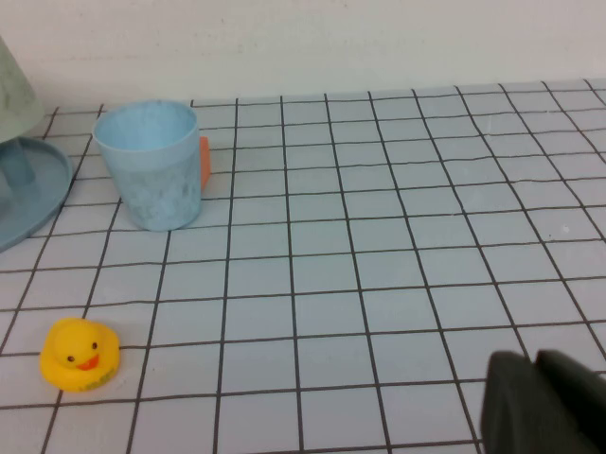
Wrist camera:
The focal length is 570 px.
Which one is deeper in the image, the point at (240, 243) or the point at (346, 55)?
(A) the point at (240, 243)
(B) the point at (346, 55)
B
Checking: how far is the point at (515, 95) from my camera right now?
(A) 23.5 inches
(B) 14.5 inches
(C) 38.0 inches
A
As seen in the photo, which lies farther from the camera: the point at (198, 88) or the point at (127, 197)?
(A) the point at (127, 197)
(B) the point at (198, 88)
B
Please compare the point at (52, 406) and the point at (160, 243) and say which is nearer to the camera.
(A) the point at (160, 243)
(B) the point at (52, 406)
B
